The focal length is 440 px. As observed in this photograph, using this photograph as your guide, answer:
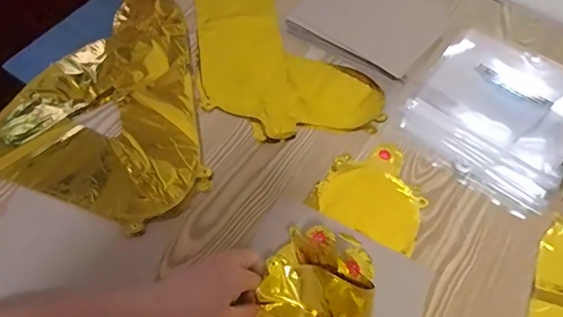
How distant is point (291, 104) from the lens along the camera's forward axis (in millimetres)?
617

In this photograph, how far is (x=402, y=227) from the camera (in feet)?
1.771

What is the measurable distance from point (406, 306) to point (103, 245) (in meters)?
0.341

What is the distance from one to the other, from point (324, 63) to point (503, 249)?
0.339 m

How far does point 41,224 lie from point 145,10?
37.1 centimetres

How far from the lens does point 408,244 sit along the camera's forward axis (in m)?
0.528

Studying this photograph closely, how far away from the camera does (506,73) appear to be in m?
0.690

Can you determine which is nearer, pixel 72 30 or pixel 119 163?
pixel 119 163

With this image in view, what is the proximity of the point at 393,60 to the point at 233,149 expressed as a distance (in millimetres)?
284

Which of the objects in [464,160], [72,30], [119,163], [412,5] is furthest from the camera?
[412,5]

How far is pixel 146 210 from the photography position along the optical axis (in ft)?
1.655

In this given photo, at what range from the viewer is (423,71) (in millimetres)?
674

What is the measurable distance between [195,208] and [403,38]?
1.363ft

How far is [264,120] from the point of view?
59.3 cm

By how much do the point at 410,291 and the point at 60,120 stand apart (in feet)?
1.565

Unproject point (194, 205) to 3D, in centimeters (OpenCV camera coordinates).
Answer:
(-10.5, 5.6, 52.3)

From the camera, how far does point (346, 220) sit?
0.537 m

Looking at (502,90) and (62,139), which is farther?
(502,90)

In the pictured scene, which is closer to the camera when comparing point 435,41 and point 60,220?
point 60,220

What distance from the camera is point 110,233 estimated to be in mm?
488

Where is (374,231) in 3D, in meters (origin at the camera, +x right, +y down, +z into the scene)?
(0.108, 0.086, 0.535)

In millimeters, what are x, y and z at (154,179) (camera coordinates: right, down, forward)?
(-155, 26, 526)

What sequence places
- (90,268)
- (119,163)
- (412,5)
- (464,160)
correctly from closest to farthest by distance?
1. (90,268)
2. (119,163)
3. (464,160)
4. (412,5)
